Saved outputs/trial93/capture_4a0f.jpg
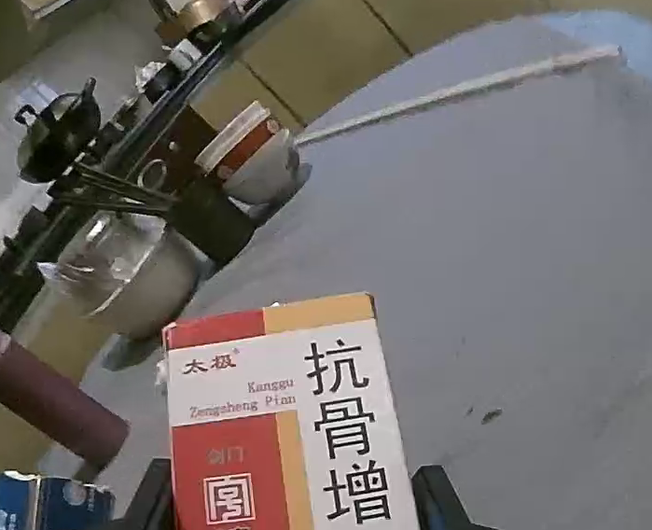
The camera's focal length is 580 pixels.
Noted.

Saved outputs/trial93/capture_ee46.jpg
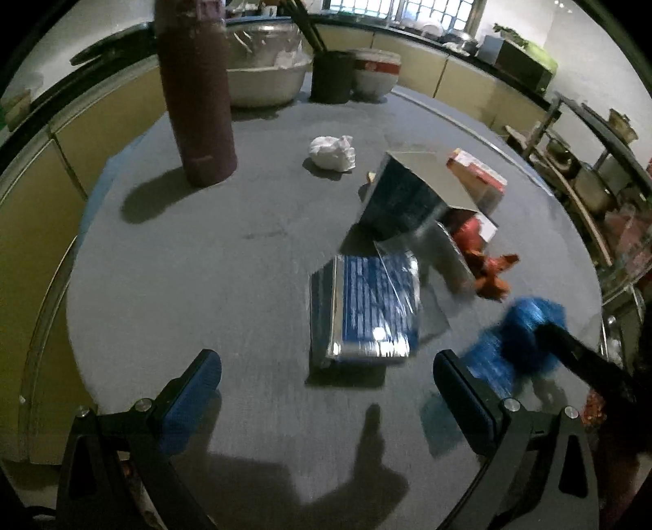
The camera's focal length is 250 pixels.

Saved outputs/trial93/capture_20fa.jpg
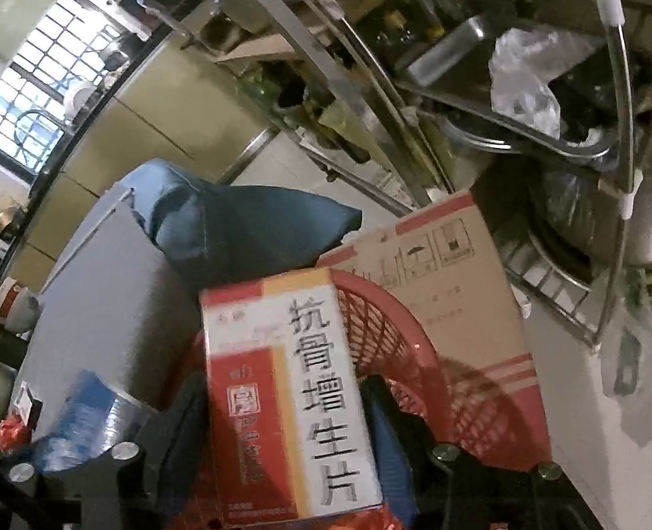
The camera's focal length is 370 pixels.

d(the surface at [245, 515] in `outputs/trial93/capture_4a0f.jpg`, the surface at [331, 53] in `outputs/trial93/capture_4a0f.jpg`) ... 1.7 metres
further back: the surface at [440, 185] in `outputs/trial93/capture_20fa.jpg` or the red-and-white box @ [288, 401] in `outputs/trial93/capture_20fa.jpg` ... The surface at [440, 185] in `outputs/trial93/capture_20fa.jpg`
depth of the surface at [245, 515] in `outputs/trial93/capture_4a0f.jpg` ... 0.1 metres
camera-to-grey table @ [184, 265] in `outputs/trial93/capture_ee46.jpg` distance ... 0.2 metres
